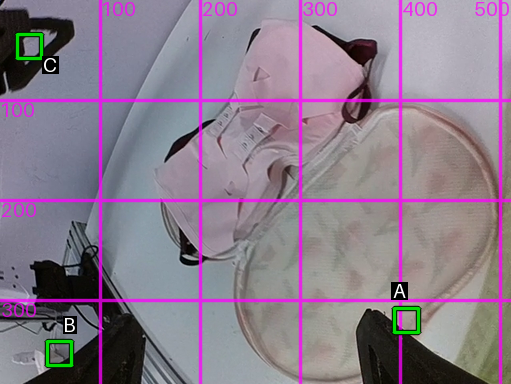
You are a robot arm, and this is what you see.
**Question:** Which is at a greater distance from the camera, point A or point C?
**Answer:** Point C is the farther one.

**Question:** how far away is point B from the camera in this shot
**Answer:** It's roughly 60.7 cm from the lens.

